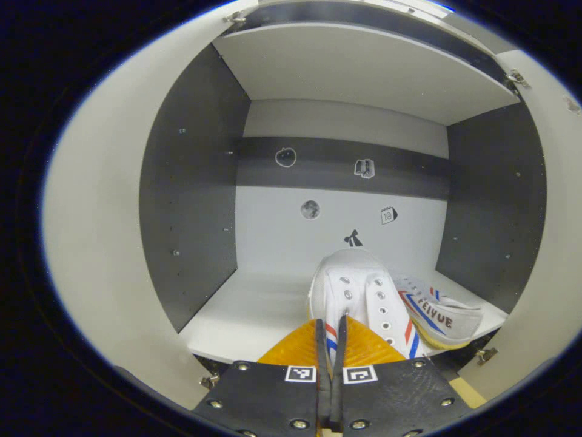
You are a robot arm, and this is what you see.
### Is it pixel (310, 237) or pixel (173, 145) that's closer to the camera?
Pixel (173, 145)

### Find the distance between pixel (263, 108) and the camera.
374 mm

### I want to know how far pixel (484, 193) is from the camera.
259 mm

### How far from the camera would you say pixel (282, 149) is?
388 mm

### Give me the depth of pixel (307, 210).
408 mm

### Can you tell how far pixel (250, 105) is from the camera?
370 mm

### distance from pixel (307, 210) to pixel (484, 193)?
408 mm

